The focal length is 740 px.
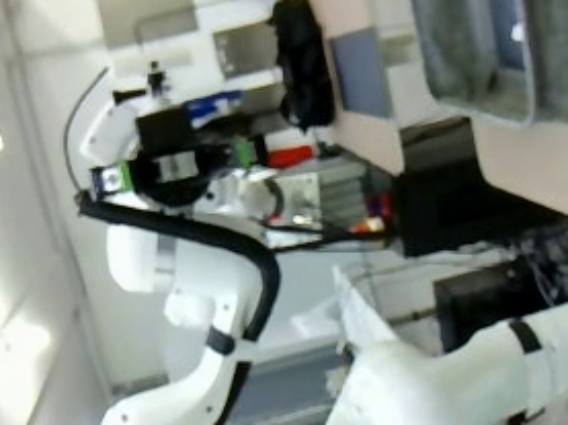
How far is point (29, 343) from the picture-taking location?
14.110 ft

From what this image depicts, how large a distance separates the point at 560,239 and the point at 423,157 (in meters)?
0.95

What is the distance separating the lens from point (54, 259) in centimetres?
543.4

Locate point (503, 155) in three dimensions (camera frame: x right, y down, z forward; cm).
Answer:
(27.8, -7.5, 93.2)

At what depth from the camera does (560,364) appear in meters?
0.84

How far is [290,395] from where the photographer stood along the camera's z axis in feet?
16.88

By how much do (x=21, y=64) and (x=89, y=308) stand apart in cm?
206.2

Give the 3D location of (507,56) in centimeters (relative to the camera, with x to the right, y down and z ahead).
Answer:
(25.8, -18.3, 83.8)

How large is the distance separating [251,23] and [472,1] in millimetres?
5110

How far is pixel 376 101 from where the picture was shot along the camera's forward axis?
6.705 ft

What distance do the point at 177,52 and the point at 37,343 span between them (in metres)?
2.57

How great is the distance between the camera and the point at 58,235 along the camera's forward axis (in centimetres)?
567.9

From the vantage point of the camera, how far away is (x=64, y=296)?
5.45m

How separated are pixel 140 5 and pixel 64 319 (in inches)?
98.69

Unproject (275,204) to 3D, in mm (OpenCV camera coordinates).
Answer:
(-24, -24, 2199)

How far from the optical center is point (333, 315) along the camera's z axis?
9.681ft

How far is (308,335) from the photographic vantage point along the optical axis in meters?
2.98
